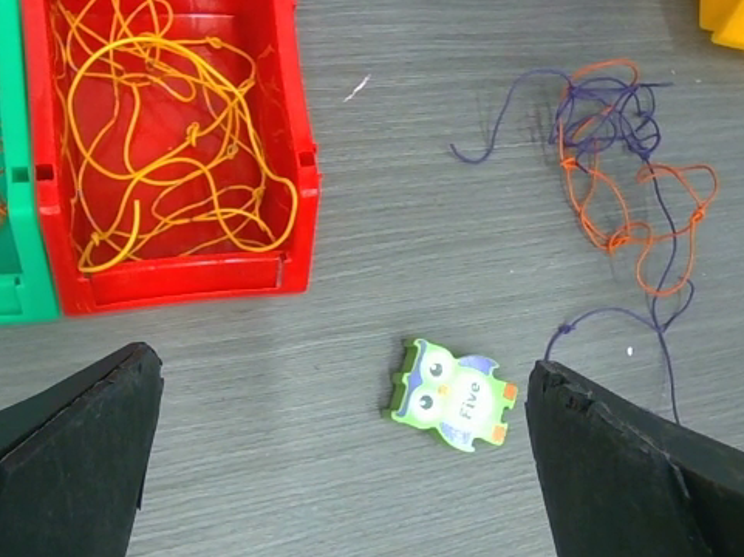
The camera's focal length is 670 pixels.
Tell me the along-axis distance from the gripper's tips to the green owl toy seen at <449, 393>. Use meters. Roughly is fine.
about 0.11 meters

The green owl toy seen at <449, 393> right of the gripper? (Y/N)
Y

